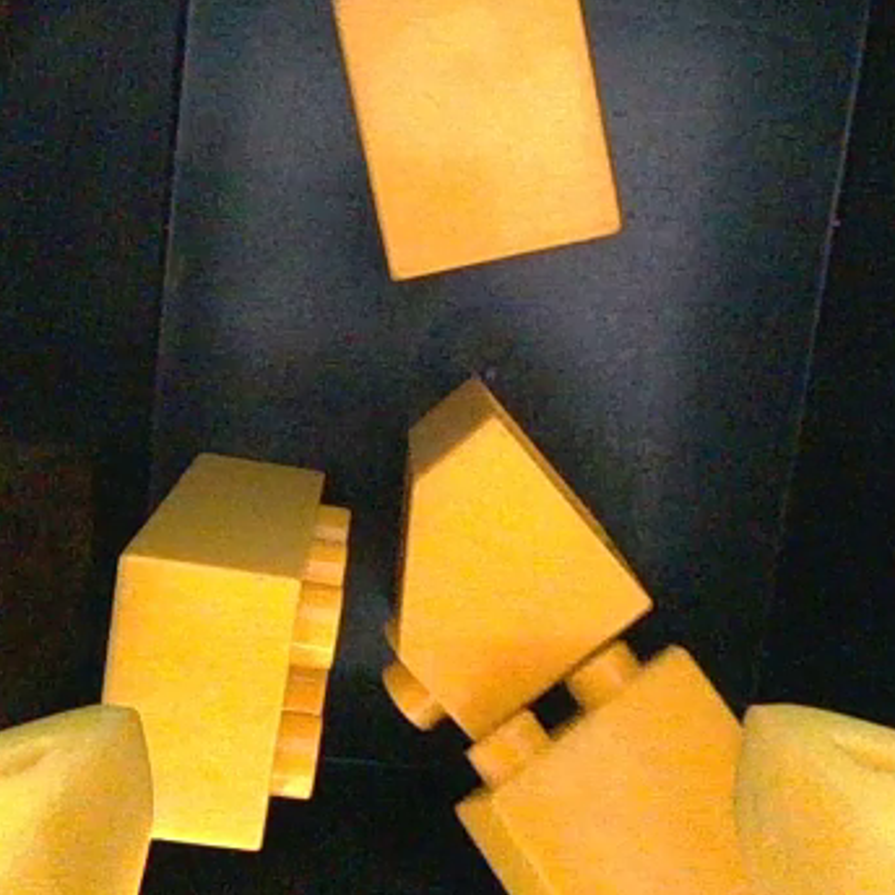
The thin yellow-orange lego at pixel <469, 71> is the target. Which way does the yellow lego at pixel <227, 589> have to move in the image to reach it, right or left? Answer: right
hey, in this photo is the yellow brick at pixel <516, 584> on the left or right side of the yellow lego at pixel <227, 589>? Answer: right
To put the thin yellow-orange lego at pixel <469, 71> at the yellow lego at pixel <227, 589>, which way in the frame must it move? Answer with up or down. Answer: down
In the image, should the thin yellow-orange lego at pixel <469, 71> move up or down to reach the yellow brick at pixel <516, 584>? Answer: down
